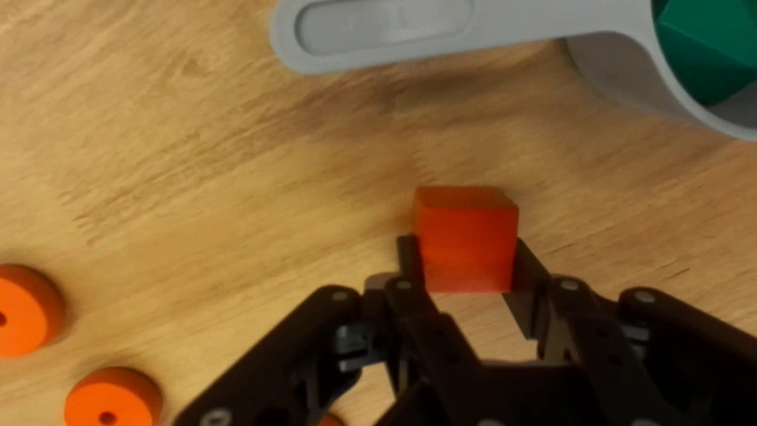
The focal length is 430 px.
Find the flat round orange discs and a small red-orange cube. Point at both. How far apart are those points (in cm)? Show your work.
Flat round orange discs: pixel (29, 307), depth ~ 16.5 cm
Small red-orange cube: pixel (466, 242), depth ~ 15.0 cm
Difference across the image ~ 16.5 cm
Depth difference = 16.5 - 15.0 = 1.5 cm
Straight-line distance = sqrt(difference across the image**2 + depth difference**2) = sqrt(16.5**2 + 1.5**2) = 16.6 cm
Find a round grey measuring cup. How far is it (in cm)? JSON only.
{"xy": [621, 70], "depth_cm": 12.1}
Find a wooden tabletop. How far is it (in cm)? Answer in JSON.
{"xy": [195, 177], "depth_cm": 16.4}
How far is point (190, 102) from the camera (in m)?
0.16
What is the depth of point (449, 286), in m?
0.15
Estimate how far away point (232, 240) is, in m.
0.17
